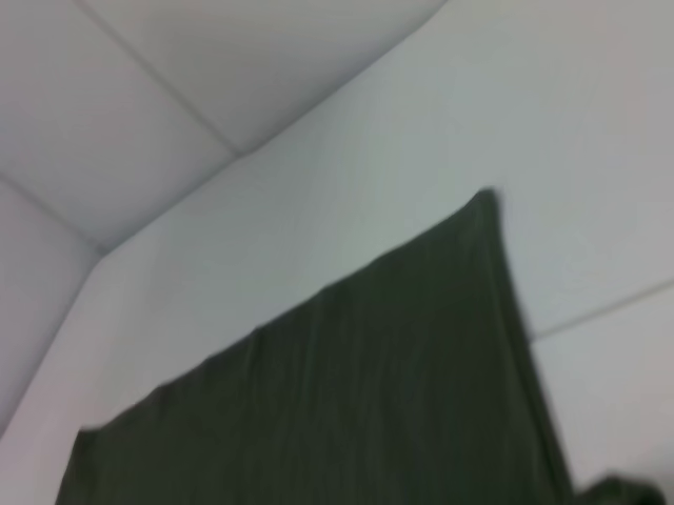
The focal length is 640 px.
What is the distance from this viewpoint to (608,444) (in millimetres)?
291

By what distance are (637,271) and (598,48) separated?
24.5cm

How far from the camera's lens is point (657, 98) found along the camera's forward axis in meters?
0.422

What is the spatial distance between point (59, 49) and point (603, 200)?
807 millimetres

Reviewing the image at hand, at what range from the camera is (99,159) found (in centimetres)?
104.5

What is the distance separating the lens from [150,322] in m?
0.802

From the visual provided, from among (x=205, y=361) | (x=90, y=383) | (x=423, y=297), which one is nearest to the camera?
(x=423, y=297)

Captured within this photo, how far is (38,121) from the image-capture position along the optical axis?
1.015m

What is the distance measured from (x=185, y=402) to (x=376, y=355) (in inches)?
9.27

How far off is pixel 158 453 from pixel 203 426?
0.059 m

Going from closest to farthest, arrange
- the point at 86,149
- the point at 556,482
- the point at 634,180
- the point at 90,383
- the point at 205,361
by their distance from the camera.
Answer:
the point at 556,482
the point at 634,180
the point at 205,361
the point at 90,383
the point at 86,149

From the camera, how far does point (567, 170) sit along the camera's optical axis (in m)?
0.435

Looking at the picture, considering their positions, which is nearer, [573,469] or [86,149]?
[573,469]

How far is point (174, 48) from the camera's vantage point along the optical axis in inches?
34.65

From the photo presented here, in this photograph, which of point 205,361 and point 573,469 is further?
point 205,361

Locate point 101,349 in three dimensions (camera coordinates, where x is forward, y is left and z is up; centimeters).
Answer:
(86.3, 32.4, -12.8)

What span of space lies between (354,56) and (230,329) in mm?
421

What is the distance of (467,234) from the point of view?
0.464 metres

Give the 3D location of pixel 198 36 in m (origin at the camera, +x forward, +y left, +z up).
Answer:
(0.862, 0.194, 0.293)

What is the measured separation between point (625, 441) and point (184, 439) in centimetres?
38.2

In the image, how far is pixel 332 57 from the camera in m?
0.853

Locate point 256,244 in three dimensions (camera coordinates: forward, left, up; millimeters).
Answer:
(728, 99, 12)

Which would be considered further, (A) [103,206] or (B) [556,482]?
(A) [103,206]
